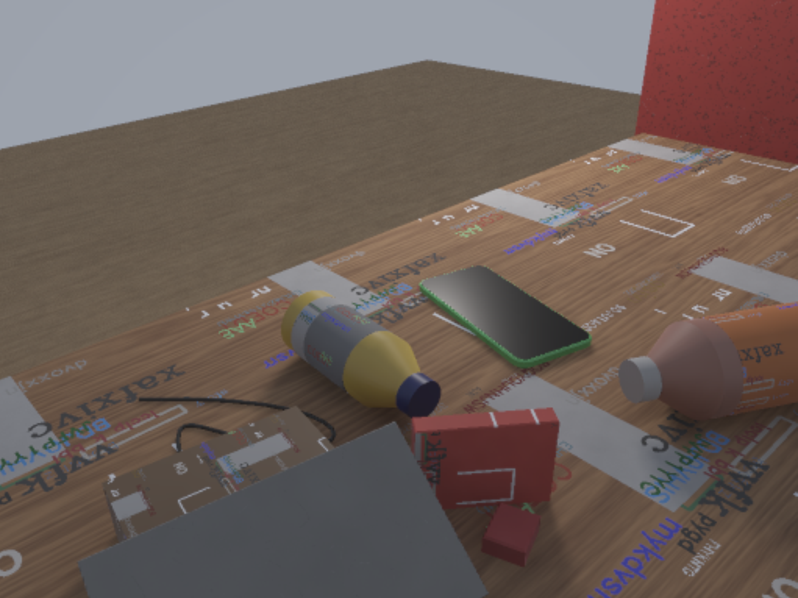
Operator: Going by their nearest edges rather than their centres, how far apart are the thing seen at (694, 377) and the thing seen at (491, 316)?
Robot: 6 centimetres
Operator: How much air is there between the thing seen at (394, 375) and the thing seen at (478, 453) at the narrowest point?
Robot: 5 centimetres
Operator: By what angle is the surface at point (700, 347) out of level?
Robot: 43 deg
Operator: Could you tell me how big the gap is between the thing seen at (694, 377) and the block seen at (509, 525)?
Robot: 12 centimetres
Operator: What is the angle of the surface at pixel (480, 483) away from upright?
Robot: 0 deg
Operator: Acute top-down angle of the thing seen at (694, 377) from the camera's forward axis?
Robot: 74 deg
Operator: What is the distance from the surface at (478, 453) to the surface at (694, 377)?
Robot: 16 centimetres
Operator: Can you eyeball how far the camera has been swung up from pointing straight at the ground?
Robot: 61 deg
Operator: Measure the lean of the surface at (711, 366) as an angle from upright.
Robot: 32 deg
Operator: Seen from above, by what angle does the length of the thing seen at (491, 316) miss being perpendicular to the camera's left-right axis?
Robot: 29 deg
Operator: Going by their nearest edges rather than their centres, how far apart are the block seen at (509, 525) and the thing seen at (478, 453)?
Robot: 1 centimetre
